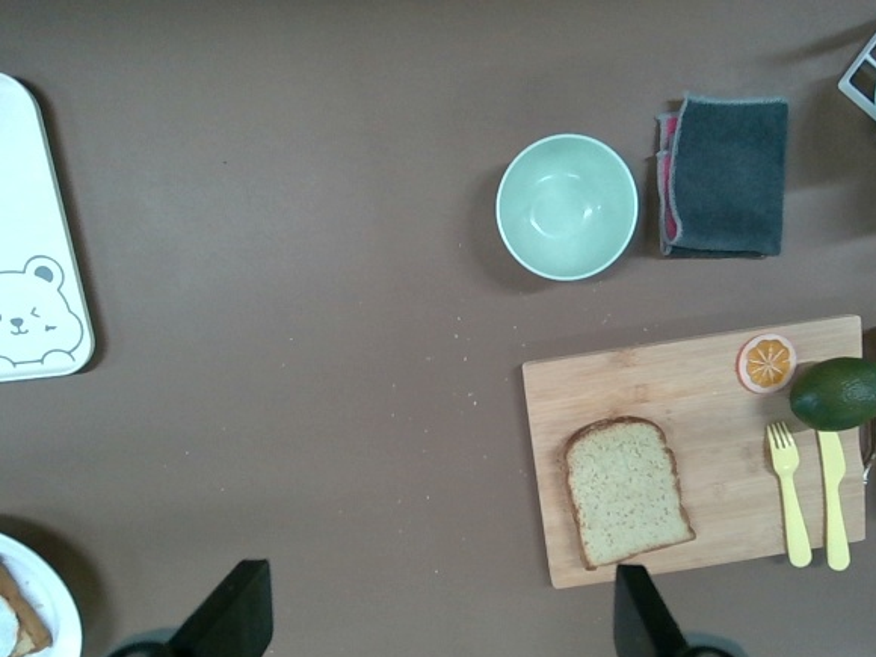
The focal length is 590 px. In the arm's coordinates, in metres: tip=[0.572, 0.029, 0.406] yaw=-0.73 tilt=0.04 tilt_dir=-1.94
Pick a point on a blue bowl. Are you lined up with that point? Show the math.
Blue bowl: at (565, 195)
Going straight down, the gripper lands at: (465, 361)
Gap right in the picture: about 0.092 m
Gap up in the picture: about 0.152 m
Picture right, in the arm's axes = (cos(yaw), sin(yaw)) = (cos(-0.73), sin(-0.73)) = (0.745, -0.667)
Picture up, in the arm's axes = (-sin(yaw), cos(yaw)) = (0.667, 0.745)
Move = gap right * picture right + gap up * picture up = 0.092 * (0.745, -0.667) + 0.152 * (0.667, 0.745) = (0.170, 0.052) m
New position = tip + move = (0.572, 0.029) + (0.170, 0.052) = (0.742, 0.081) m
Distance to move = sqrt(0.170^2 + 0.052^2) = 0.178 m
Lined up (within 0.02 m)? 0.178 >= 0.02, so no
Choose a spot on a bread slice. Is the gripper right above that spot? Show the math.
Bread slice: at (619, 459)
Going straight down, the gripper lands at: (465, 361)
Gap right in the picture: about 0.146 m
Gap up in the picture: about -0.092 m
Picture right, in the arm's axes = (cos(yaw), sin(yaw)) = (cos(-0.73), sin(-0.73)) = (0.745, -0.667)
Picture up, in the arm's axes = (-sin(yaw), cos(yaw)) = (0.667, 0.745)
Move = gap right * picture right + gap up * picture up = 0.146 * (0.745, -0.667) + (-0.092) * (0.667, 0.745) = (0.047, -0.166) m
New position = tip + move = (0.572, 0.029) + (0.047, -0.166) = (0.619, -0.137) m
Distance to move = sqrt(0.047^2 + (-0.166)^2) = 0.173 m
Lined up (within 0.02 m)? 0.173 >= 0.02, so no
